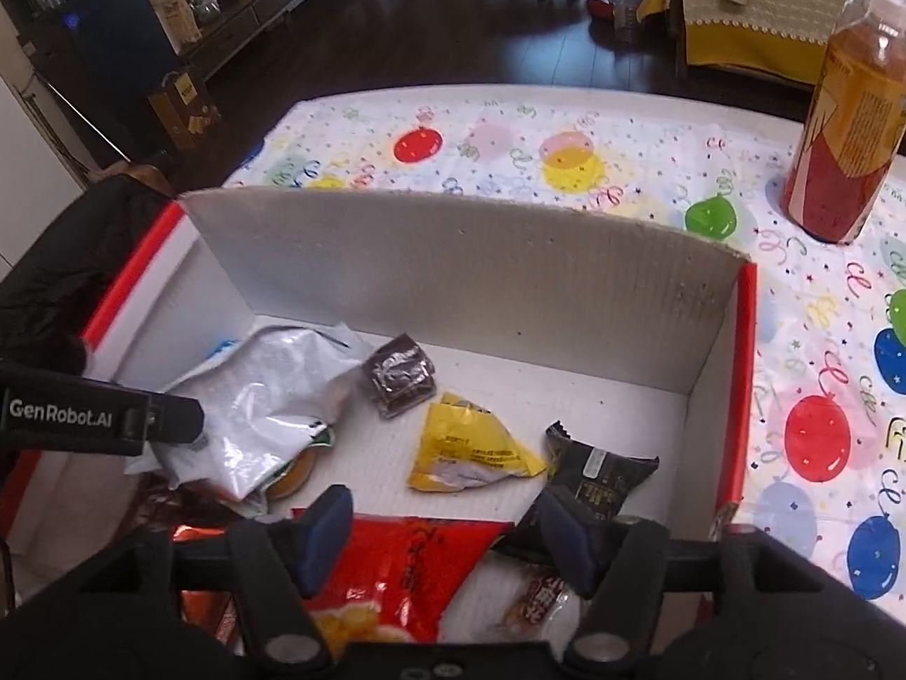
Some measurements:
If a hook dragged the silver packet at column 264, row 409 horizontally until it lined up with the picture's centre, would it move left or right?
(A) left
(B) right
B
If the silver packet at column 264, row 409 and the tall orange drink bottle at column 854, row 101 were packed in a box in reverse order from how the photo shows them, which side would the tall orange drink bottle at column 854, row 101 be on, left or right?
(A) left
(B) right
A
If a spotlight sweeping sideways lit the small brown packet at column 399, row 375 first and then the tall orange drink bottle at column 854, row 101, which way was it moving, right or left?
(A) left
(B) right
B
